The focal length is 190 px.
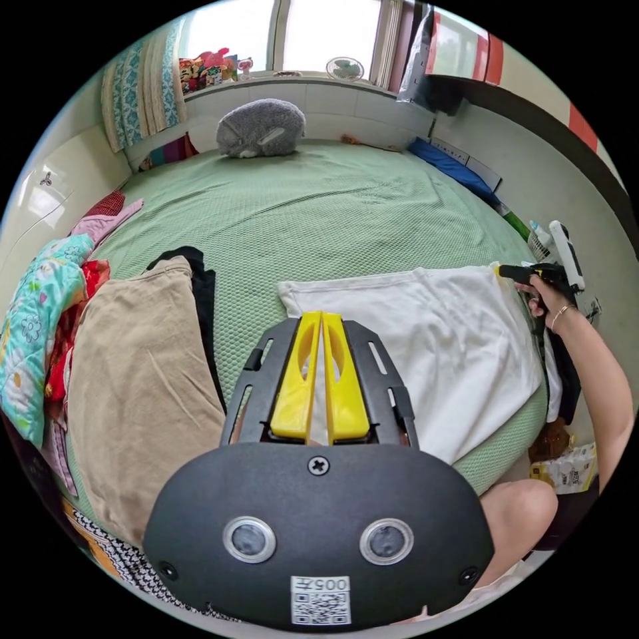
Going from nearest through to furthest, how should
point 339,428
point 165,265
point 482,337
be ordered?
1. point 339,428
2. point 165,265
3. point 482,337

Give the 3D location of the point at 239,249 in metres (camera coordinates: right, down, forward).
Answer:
(-0.162, -0.143, 0.325)

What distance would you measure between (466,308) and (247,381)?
39.7 cm

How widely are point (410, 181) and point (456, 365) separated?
790 millimetres

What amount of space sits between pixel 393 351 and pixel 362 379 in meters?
0.205

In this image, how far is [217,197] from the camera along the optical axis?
1.438ft

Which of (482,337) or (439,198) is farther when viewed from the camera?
(439,198)

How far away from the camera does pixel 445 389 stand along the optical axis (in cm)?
24.4

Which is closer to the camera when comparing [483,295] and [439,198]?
[483,295]

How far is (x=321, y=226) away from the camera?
0.380 m

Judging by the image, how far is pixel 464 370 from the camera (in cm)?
25.6

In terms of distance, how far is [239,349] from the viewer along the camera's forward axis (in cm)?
24.3

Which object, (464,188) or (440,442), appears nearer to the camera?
(440,442)

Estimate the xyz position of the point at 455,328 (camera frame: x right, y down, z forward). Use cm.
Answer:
(23.9, 0.8, 28.7)

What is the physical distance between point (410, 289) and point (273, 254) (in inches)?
10.28

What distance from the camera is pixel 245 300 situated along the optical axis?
0.912 ft

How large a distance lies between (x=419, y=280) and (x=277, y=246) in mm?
284

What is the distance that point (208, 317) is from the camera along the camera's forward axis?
233 millimetres

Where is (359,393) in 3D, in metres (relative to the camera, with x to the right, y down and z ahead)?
(0.016, 0.029, 0.075)

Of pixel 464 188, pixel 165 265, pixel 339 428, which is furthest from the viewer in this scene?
pixel 464 188

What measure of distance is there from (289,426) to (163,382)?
0.186 meters

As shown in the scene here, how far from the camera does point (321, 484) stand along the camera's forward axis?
1.65 inches

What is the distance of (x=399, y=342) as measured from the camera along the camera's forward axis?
0.895ft
